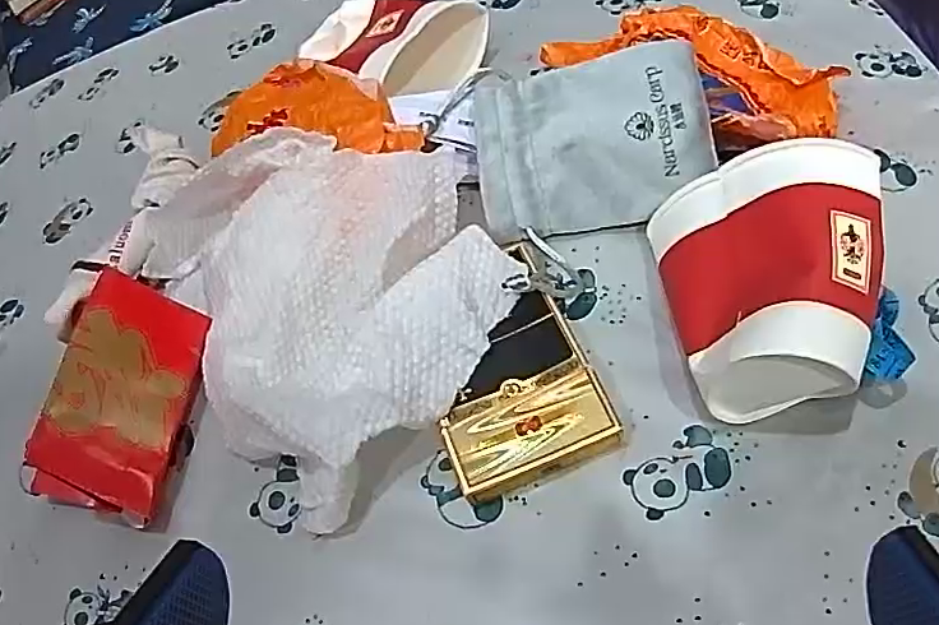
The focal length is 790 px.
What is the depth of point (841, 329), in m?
0.22
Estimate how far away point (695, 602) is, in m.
0.22
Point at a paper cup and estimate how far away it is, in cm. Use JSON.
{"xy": [768, 249], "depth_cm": 24.2}
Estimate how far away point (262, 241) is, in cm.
29.3
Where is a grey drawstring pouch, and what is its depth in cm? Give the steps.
Pixel: (584, 146)
Endpoints: (478, 165), (709, 120)
Size in the image = √((709 − 478)² + (165 − 120)²) = 235 px
True size ≈ 9.4 cm
Distance from the camera = focal length × true size ÷ size in the image = 790 × 9.4 ÷ 235 = 31.6 cm
